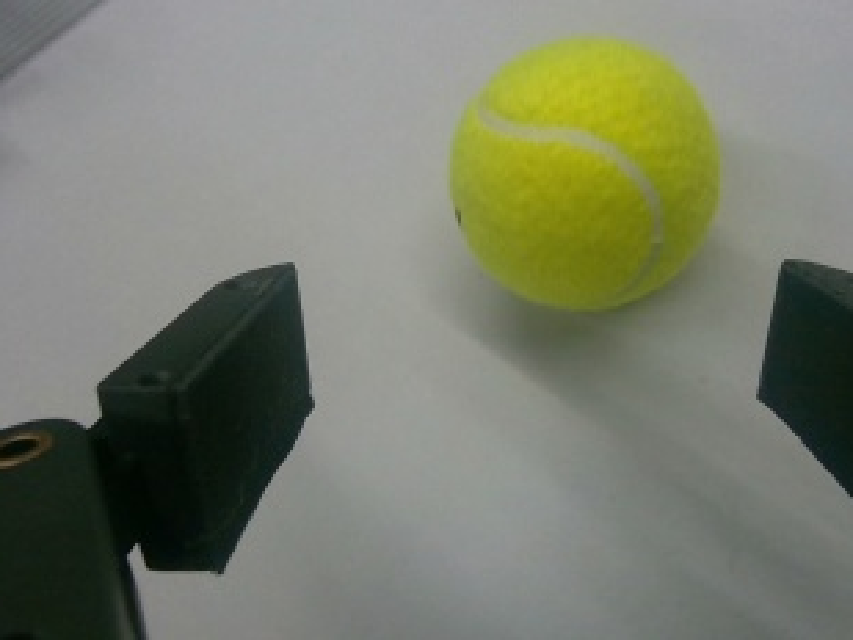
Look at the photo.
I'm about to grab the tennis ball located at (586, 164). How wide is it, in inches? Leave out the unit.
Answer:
2
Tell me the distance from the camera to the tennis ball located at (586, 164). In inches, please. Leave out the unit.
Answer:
5
